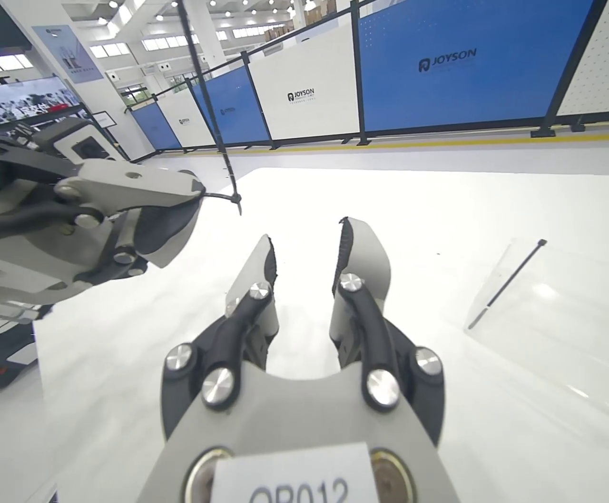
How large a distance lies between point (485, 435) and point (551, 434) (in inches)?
1.47

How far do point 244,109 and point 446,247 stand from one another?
3230mm

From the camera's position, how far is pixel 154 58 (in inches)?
183.41

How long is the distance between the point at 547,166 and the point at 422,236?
1.679 metres

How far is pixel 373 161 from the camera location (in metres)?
1.910

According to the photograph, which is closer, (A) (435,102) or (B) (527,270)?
(B) (527,270)

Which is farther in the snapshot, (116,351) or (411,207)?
(411,207)

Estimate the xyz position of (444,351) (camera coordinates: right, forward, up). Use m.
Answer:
(0.115, 0.178, -0.093)

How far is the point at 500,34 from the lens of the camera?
1.409m

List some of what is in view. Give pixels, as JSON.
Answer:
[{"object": "clear plastic sheet", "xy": [533, 305]}]

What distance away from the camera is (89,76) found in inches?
142.04

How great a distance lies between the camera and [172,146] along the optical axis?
13.301 ft

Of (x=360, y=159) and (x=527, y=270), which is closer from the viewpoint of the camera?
(x=527, y=270)

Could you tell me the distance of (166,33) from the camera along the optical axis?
4.572m

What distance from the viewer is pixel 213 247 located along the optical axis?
1.245ft

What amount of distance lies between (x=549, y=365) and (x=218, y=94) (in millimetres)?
3650

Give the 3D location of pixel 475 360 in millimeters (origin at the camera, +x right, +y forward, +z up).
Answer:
(133, 169, -95)

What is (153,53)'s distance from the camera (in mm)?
4624
